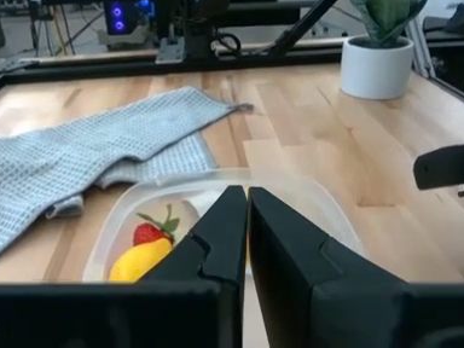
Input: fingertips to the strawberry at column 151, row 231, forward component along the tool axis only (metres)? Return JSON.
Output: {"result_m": 0.148}
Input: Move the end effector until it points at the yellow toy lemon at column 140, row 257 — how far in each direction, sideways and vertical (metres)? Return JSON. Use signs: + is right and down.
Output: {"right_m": -0.054, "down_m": 0.101}
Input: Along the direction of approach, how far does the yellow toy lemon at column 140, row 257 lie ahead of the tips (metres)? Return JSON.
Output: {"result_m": 0.107}
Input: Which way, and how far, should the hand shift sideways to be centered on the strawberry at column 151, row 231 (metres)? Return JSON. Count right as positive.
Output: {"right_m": -0.053}
